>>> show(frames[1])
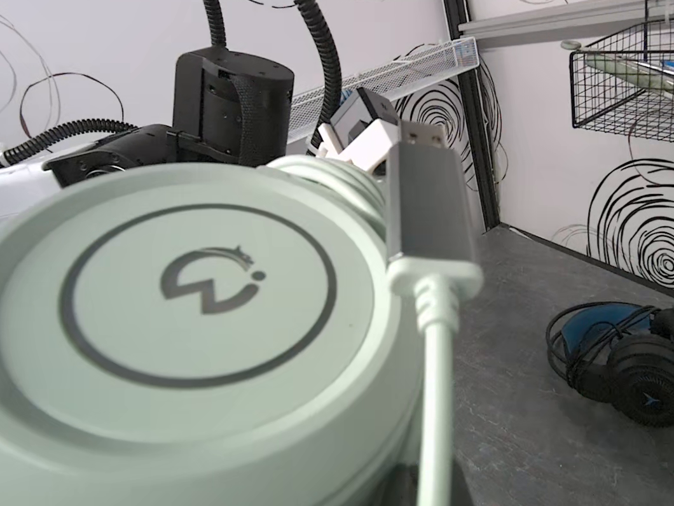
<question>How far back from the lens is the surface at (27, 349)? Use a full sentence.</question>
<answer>The estimated depth of the surface at (27, 349) from the camera is 84 millimeters.</answer>
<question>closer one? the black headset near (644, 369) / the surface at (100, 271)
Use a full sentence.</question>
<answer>The nearer to the camera, of the black headset near (644, 369) and the surface at (100, 271), is the surface at (100, 271).</answer>
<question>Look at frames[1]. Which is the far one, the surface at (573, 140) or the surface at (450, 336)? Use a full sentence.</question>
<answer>Comparing the surface at (450, 336) and the surface at (573, 140), the more distant object is the surface at (573, 140).</answer>
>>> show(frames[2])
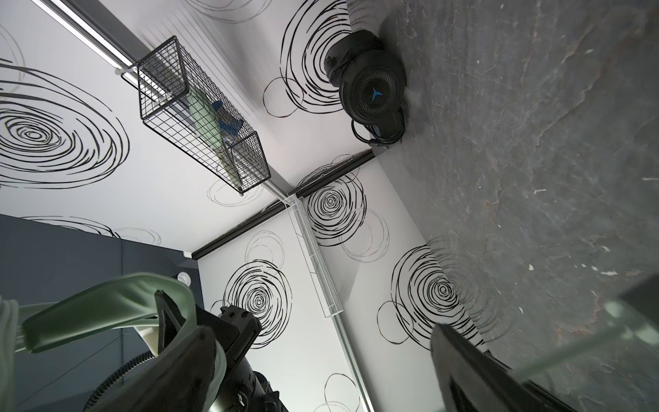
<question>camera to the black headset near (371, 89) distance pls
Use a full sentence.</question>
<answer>The depth at the black headset near (371, 89) is 344 millimeters.</answer>
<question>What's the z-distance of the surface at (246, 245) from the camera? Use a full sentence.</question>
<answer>Along the camera's viewing axis, the surface at (246, 245) is 1046 millimeters out.</answer>
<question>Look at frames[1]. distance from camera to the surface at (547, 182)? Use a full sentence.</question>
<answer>Measured from the camera, the surface at (547, 182) is 835 millimeters away.</answer>
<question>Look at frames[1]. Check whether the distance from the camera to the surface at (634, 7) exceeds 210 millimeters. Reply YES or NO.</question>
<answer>YES.</answer>
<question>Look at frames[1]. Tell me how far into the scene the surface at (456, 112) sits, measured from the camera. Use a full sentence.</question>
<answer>The camera is separated from the surface at (456, 112) by 920 millimeters.</answer>
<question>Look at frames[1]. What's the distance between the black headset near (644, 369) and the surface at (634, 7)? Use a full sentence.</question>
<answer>As the crow flies, the black headset near (644, 369) to the surface at (634, 7) is 439 millimeters.</answer>
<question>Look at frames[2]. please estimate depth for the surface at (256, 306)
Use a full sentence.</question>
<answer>From where the picture was taken, the surface at (256, 306) is about 943 millimeters away.</answer>
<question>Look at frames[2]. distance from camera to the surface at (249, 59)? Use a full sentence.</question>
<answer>The surface at (249, 59) appears at a camera distance of 527 millimeters.</answer>
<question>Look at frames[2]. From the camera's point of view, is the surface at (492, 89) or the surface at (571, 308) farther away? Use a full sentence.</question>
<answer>Comparing the surface at (492, 89) and the surface at (571, 308), the more distant object is the surface at (571, 308).</answer>
